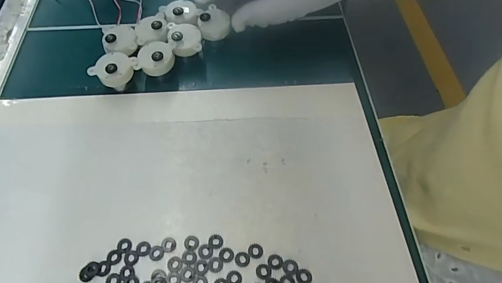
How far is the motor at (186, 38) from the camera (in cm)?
32.2
